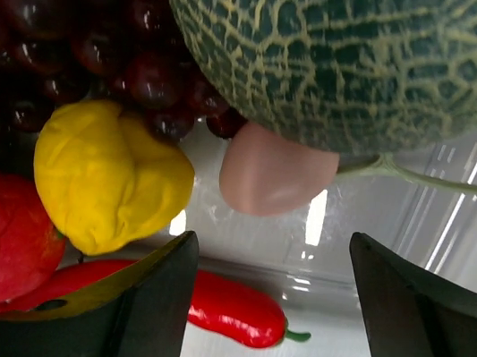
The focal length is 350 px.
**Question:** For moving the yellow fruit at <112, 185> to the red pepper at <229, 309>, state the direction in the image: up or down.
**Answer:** down

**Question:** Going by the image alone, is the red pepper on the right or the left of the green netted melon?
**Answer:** left

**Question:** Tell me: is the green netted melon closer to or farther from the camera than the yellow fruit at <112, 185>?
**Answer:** closer

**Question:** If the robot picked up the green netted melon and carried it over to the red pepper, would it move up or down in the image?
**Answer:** down

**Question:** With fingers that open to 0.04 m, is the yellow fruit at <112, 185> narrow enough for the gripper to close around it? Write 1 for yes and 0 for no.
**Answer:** 0

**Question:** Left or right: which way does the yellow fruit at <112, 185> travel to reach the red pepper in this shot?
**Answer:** right

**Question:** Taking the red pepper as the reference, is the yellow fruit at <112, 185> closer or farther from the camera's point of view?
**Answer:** closer

